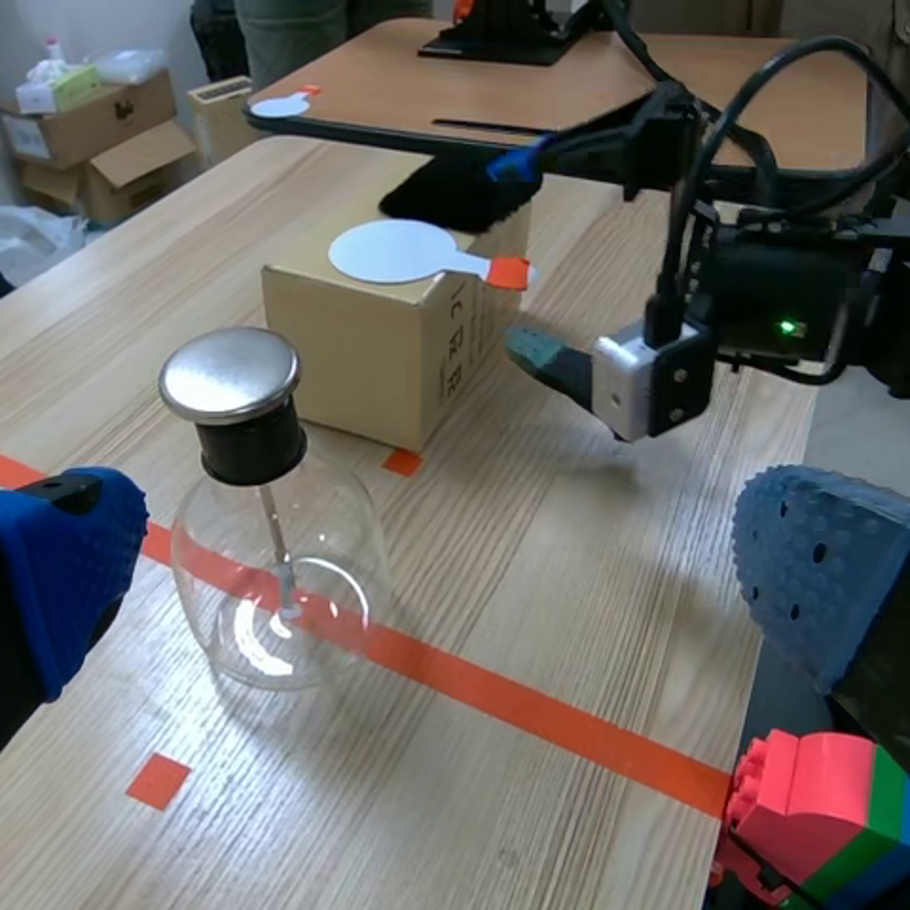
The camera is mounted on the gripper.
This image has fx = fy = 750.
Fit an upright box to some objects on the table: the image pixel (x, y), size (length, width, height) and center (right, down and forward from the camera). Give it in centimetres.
1. clear glass bottle: [279, 562], [8.0, 6.3, 15.2], [-7.2, 3.4, 29.4] cm

